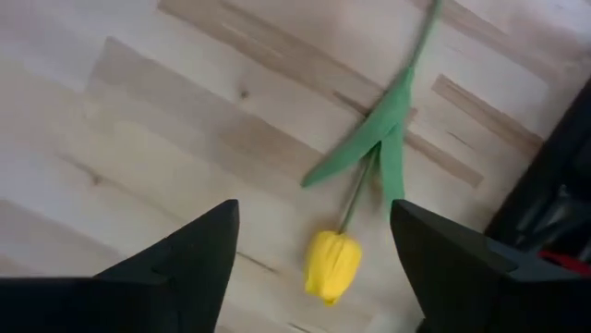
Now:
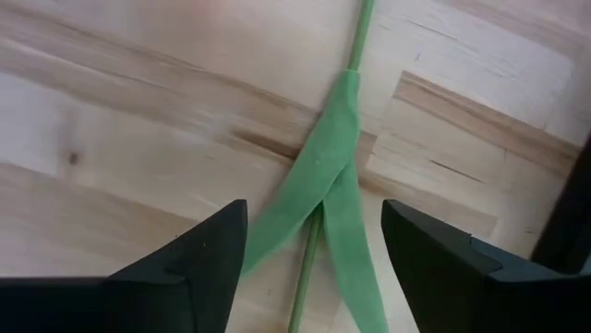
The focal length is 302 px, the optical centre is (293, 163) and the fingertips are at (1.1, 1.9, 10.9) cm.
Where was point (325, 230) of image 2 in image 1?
[379, 161]
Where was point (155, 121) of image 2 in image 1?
[291, 79]
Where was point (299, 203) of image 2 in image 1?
[366, 140]
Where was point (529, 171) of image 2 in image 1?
[508, 149]
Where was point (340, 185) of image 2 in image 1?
[392, 133]
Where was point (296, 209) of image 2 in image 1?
[364, 143]
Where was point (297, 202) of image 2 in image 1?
[365, 139]
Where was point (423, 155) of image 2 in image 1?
[443, 127]
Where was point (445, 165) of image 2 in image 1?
[456, 136]
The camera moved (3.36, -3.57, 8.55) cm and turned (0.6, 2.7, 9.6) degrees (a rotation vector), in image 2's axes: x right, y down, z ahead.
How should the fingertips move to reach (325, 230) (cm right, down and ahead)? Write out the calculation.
Match in image 1: (379, 161)
Lens distortion: small
With the camera's turn undone = (379, 161) rotated by (-0.6, -2.7, -9.6) degrees = (363, 151)
Disparity in y = 151 - 230 = -79 px
Pixels from centre = 151 - 163 = -12 px
Depth = (focal length · move down - pixels from centre · move ahead) / disparity = (302 · (-3.57) - (-12) · 8.55) / (-79) = (-1078.14 - (-102.6)) / (-79) = -975.54 / (-79) = 12.3 cm
Right of the camera = (x - centre x) · depth / focal length = (325 - 293) · 12.3 / 302 = 1.3 cm
Down from the camera = (y - centre y) · depth / focal length = (230 - 163) · 12.3 / 302 = 2.7 cm
From the fingertips = (right, down, depth) - fingertips = (1.3, 2.7, 12.3) - (1.1, 1.9, 10.9) = (0.2, 0.8, 1.4) cm
Is that point where the fingertips would close? maybe
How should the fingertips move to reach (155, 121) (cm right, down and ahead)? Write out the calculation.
Match in image 1: (291, 79)
Lens distortion: small
With the camera's turn undone = (291, 79) rotated by (-0.6, -2.7, -9.6) degrees = (263, 85)
Disparity in x = 263 - 155 = 108 px
Pixels from centre = 263 - 293 = -30 px
Depth = (focal length · move right - pixels from centre · move ahead) / disparity = (302 · 3.36 - (-30) · 8.55) / 108 = (1014.72 - (-256.5)) / 108 = 1271.22 / 108 = 11.8 cm
Right of the camera = (x - centre x) · depth / focal length = (155 - 293) · 11.8 / 302 = -5.4 cm
Down from the camera = (y - centre y) · depth / focal length = (121 - 163) · 11.8 / 302 = -1.6 cm
From the fingertips = (right, down, depth) - fingertips = (-5.4, -1.6, 11.8) - (1.1, 1.9, 10.9) = (-6.5, -3.5, 0.9) cm
Is that point where the fingertips would close? no
